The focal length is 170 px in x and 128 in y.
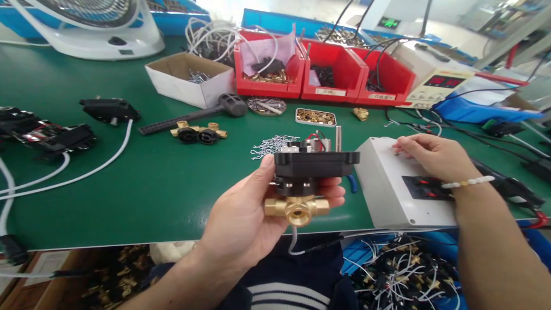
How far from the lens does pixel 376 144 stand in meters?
0.302

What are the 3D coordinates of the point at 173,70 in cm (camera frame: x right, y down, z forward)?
(-23.4, -25.9, 43.2)

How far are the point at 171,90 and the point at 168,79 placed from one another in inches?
1.14

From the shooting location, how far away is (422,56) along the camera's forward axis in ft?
1.569

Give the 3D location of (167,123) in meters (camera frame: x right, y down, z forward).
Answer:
(-0.205, -0.080, 0.348)

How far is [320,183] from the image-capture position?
132 millimetres

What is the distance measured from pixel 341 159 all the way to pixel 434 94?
62.1cm

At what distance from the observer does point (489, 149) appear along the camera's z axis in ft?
1.522

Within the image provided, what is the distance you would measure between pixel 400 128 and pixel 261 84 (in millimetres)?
402

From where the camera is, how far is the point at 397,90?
501 mm

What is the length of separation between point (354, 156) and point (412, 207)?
0.204 m

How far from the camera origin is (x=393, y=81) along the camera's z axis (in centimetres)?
51.8

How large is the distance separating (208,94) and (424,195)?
18.09 inches

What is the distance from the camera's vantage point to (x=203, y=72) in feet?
1.528

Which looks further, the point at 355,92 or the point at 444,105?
the point at 444,105

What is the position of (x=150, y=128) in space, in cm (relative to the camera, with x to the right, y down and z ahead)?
(-22.8, -6.3, 33.3)

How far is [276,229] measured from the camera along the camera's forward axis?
0.143m

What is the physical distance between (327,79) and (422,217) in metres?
0.580

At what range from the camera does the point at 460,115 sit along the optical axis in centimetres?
50.8
